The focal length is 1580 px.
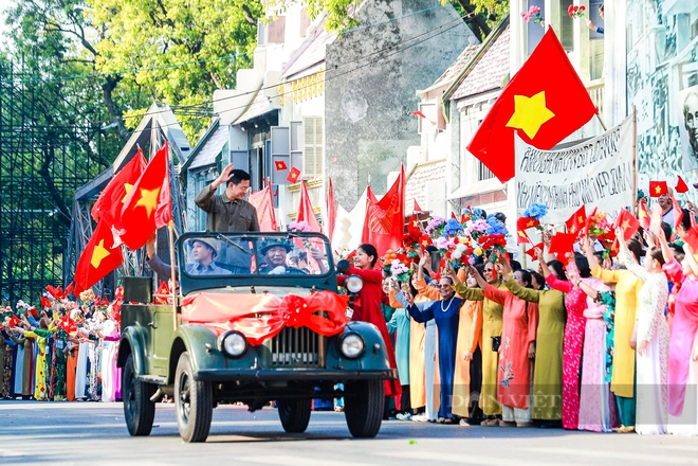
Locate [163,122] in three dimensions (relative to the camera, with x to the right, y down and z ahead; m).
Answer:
(-6.06, -3.61, 51.62)

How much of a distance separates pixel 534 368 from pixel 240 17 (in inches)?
1607

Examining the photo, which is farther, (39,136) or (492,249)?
(39,136)

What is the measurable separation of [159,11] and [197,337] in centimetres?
4588

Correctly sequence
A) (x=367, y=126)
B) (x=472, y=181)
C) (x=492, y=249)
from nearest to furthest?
(x=492, y=249)
(x=472, y=181)
(x=367, y=126)

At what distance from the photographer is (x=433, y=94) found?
4075 centimetres

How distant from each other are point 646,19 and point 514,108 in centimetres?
471

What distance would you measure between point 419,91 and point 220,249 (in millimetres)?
25519

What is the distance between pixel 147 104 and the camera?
219ft

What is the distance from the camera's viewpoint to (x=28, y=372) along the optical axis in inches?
1467

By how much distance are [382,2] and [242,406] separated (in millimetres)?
20466

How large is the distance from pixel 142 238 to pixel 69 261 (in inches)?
1482

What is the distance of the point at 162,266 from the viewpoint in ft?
53.3

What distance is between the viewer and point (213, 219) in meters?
16.4

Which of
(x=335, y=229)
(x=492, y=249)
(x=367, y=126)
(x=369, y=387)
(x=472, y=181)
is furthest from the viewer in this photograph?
(x=367, y=126)

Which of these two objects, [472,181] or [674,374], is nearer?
[674,374]

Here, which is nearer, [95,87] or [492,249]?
[492,249]

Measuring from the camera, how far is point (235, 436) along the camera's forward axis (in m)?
15.4

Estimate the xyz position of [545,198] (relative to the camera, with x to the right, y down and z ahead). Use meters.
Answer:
(2.31, -0.40, 18.62)

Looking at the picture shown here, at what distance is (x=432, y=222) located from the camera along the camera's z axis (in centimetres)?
1808

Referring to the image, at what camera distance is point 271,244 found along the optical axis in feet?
51.7

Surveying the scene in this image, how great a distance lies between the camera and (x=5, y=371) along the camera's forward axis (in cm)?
3856

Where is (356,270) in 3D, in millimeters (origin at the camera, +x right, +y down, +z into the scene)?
(87, 413, 17406)
